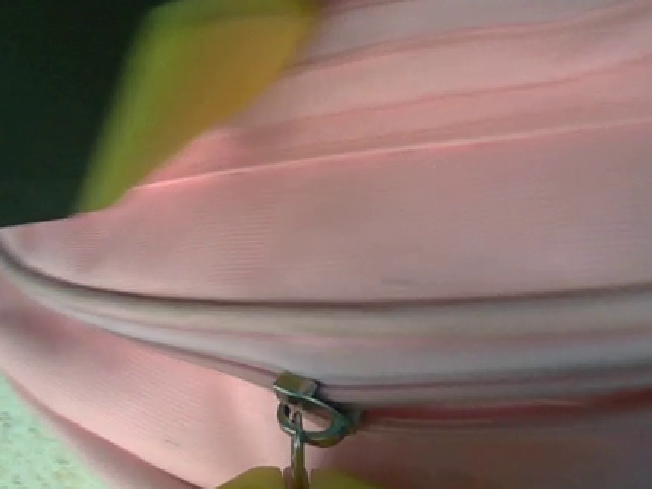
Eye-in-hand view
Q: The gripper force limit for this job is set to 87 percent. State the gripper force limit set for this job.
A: The gripper force limit is 87 percent.
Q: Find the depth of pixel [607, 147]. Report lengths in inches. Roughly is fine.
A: 3in
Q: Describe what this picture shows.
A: A close-up of a pink fabric bag with a metal zipper slider, with blurry yellow-green gripper fingers at the top left and bottom edges.
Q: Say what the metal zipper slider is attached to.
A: A pink fabric bag
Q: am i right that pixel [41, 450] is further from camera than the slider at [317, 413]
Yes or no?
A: yes
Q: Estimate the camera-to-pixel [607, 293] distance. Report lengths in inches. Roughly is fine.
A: 3in
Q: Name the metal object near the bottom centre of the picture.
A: A zipper pull
